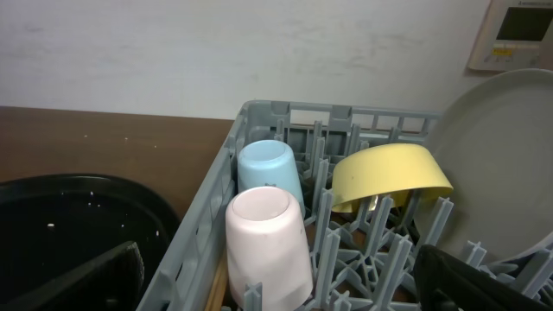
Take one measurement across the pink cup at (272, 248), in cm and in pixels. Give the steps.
Physical span ~ 6.1 cm
Opposite edges: (227, 251), (308, 246)
Apparent span = sqrt((308 - 227)**2 + (251 - 246)**2) = 81 px
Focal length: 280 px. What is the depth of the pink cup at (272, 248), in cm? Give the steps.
Distance from the camera = focal length * physical span / apparent span = 280 * 6.1 / 81 = 21.1 cm
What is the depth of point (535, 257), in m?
0.213
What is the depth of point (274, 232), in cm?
19.2
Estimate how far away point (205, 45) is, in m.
0.560
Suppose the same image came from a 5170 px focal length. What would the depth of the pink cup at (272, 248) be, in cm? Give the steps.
Distance from the camera = focal length * physical span / apparent span = 5170 * 6.1 / 81 = 389.3 cm
